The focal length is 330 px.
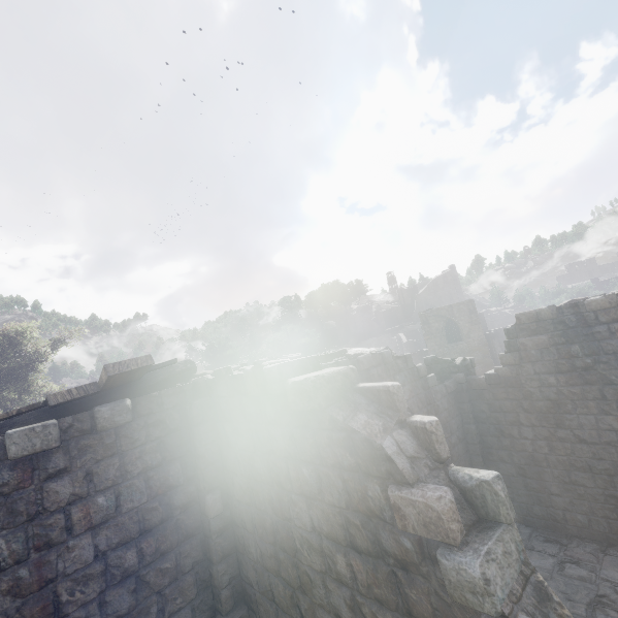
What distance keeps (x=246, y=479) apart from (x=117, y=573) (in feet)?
6.90

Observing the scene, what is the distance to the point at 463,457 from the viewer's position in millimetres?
11306

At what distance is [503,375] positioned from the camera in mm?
11004

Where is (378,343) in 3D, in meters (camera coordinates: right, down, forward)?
(15.33, 7.89, 72.88)

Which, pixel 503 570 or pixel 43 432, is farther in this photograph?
pixel 43 432

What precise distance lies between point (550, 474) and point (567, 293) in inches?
2878

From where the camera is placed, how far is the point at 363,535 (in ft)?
10.7

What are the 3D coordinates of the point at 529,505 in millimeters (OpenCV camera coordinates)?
(7154, 6398, 10574)

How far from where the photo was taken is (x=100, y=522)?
4.61 m

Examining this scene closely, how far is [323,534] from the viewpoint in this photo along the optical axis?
12.2 feet

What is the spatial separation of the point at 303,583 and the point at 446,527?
8.44 ft

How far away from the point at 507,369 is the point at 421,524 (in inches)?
394

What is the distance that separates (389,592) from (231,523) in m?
3.27

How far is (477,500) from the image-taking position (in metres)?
2.82

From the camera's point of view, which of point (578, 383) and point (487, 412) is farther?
point (487, 412)

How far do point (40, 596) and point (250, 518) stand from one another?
104 inches

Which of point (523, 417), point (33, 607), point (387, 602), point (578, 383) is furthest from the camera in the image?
point (523, 417)

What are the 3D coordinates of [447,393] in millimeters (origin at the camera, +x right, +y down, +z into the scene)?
(4872, 3035, 11566)

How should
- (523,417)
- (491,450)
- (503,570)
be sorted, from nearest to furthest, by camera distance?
(503,570)
(523,417)
(491,450)

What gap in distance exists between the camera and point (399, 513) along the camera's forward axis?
2.84 metres

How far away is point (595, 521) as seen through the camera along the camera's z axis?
9423mm

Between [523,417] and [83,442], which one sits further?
[523,417]

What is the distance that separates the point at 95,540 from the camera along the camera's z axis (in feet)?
14.8
